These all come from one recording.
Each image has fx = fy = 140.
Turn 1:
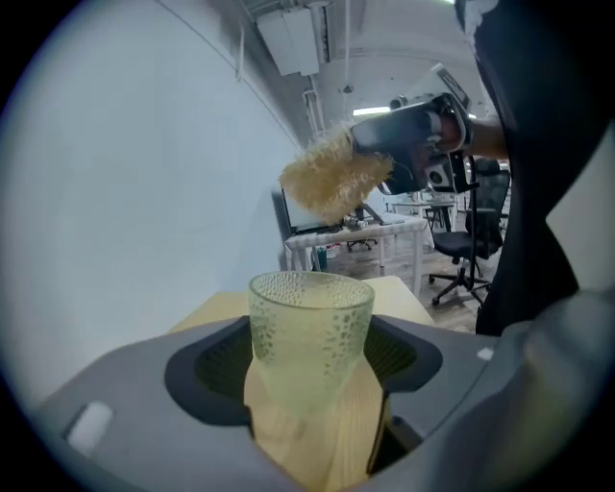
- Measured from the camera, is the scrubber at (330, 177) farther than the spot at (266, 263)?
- No.
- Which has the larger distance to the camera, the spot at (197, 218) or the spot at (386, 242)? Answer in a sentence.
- My answer is the spot at (386, 242).
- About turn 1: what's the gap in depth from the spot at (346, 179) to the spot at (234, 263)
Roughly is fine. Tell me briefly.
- Something like 51 centimetres.
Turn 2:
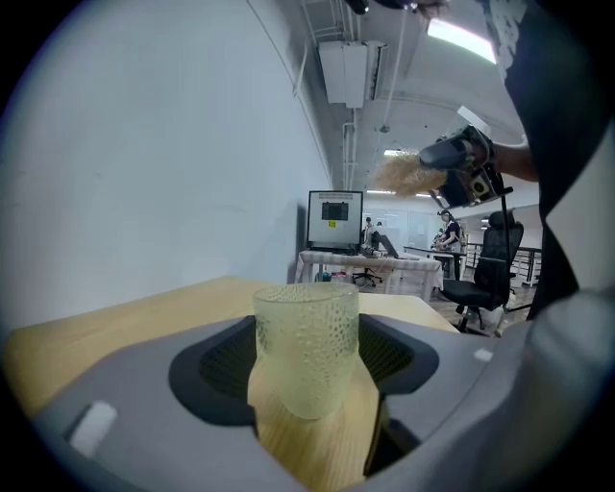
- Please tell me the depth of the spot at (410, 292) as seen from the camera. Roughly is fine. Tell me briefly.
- Looks like 232 centimetres.
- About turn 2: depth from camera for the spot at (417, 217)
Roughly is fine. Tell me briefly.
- 419 centimetres from the camera.
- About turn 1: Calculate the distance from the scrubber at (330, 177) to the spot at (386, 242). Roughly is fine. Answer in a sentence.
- I get 331 centimetres.
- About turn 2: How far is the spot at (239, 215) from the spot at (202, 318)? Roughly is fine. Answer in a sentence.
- That's roughly 42 centimetres.
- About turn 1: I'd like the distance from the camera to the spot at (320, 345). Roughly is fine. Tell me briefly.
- Approximately 6 centimetres.
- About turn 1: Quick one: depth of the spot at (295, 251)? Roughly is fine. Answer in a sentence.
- The camera is 104 centimetres from the spot at (295, 251).
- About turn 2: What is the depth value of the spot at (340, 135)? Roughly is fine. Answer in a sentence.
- The spot at (340, 135) sits about 278 centimetres away.
